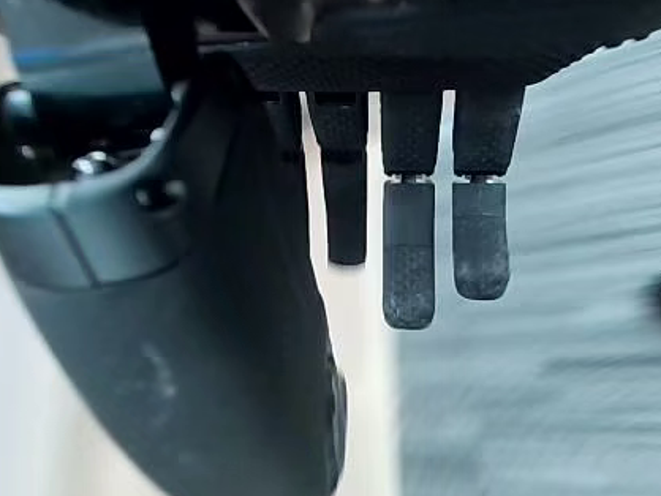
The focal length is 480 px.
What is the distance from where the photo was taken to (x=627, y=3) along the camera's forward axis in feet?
0.166

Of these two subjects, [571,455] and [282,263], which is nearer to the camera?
[282,263]

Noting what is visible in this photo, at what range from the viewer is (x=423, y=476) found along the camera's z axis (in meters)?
0.619

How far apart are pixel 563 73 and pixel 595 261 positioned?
251 mm

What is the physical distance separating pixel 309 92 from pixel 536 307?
1.787ft

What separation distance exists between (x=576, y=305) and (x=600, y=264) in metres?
0.056

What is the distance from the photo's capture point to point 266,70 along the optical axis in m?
0.080

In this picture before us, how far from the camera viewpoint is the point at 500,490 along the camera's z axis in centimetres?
56.2

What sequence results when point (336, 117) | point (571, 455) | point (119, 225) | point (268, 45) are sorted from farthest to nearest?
point (571, 455)
point (336, 117)
point (268, 45)
point (119, 225)

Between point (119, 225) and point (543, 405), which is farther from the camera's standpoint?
point (543, 405)

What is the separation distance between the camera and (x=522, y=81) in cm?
9.7

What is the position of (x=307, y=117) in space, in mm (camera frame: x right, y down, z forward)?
(-6, -35, 127)

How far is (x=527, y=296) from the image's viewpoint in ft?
1.881

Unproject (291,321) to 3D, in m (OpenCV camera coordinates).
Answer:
(-0.005, 0.010, 0.069)

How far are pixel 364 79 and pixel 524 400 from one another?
56.9cm

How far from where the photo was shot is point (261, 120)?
65 mm

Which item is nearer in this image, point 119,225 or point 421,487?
point 119,225

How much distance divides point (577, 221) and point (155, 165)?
1.955 ft

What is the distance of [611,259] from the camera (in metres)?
0.525

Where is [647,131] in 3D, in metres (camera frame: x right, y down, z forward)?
(0.374, -0.138, 0.520)

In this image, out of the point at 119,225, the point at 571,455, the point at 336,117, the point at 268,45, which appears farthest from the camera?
the point at 571,455

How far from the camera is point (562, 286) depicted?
552mm

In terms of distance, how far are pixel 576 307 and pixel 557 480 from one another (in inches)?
7.89
